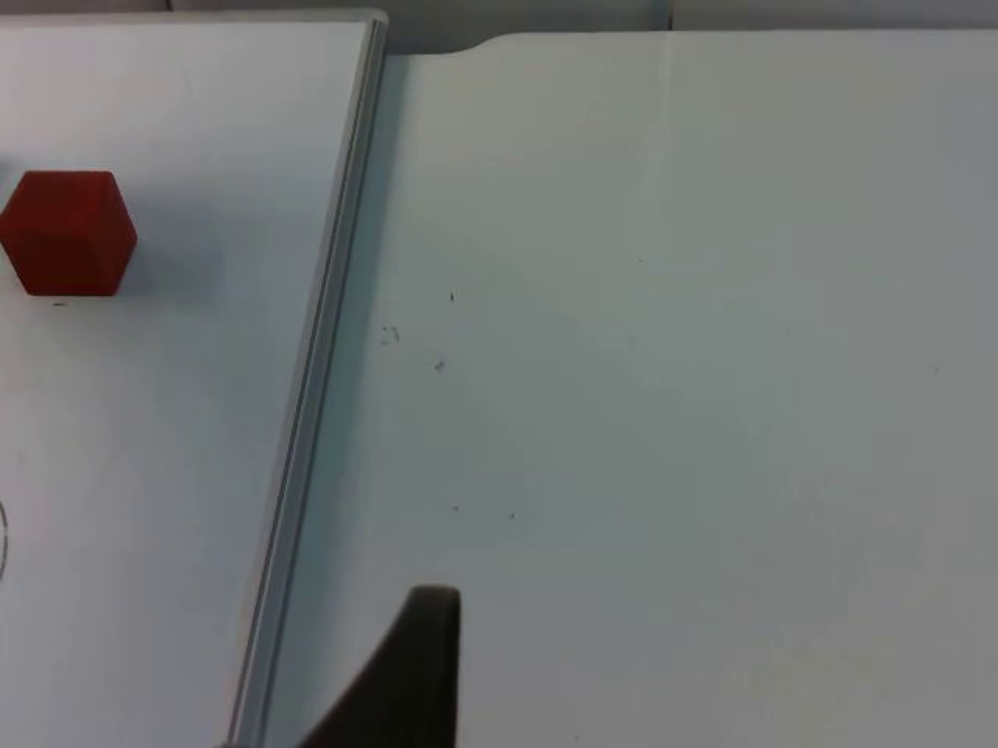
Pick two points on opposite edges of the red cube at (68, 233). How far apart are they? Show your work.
True size ≈ 6.8 cm
Edges: (68, 170), (68, 295)
Size in the image = 295 - 170 = 125 px
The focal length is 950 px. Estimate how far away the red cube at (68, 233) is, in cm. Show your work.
Distance from the camera = focal length · true size / size in the image = 950 · 6.8 / 125 = 51.7 cm
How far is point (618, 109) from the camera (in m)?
0.661
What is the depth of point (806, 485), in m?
0.455
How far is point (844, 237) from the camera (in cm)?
56.9
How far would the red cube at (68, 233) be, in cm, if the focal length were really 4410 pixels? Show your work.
Distance from the camera = focal length · true size / size in the image = 4410 · 6.8 / 125 = 239.9 cm
